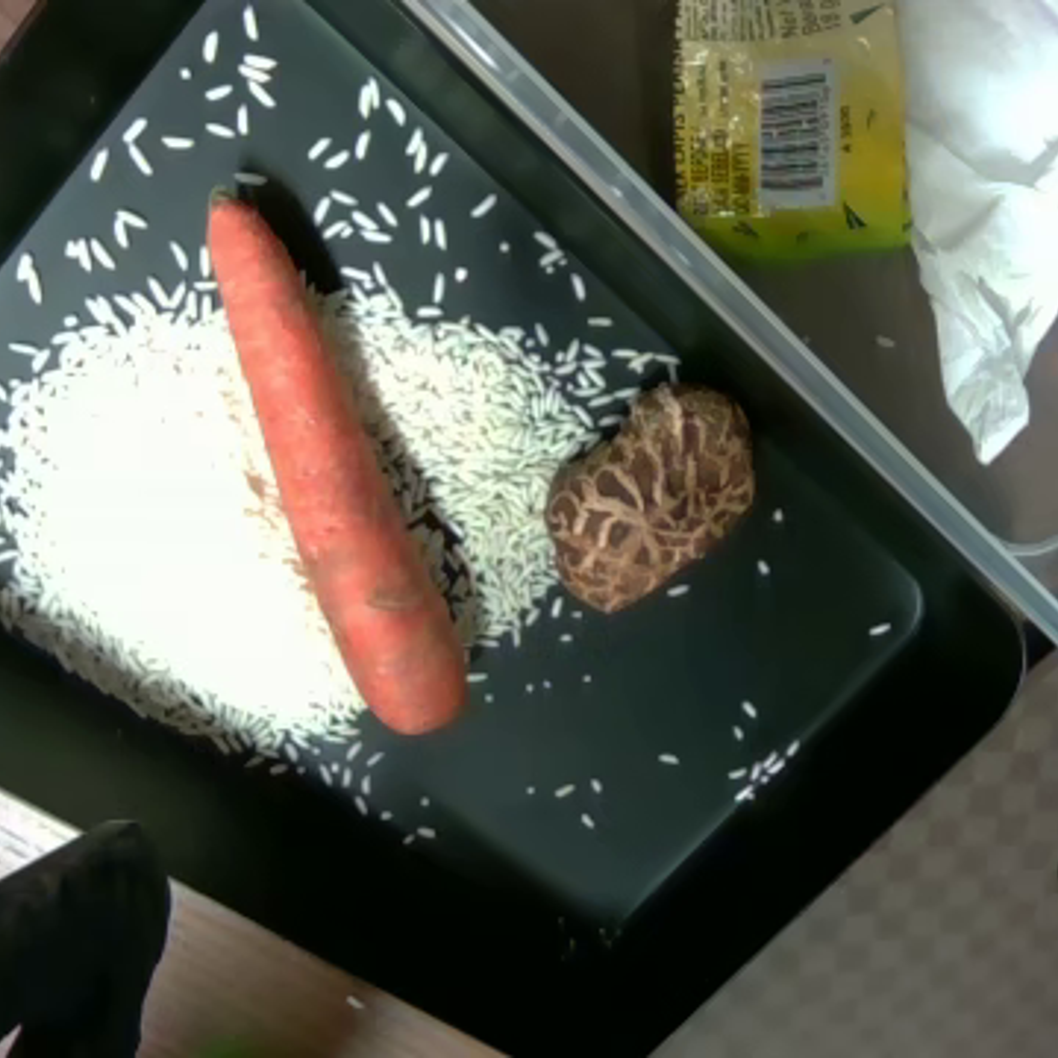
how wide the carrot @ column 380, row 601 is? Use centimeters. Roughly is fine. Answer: 2 cm
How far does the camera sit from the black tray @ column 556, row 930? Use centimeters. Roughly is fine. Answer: 31 cm
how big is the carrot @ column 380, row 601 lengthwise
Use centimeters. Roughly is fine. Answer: 13 cm
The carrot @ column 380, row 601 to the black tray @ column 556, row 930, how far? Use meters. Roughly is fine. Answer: 0.14 m
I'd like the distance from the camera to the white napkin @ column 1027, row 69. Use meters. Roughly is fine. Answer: 0.22 m
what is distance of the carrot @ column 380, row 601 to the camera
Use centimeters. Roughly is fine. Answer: 23 cm
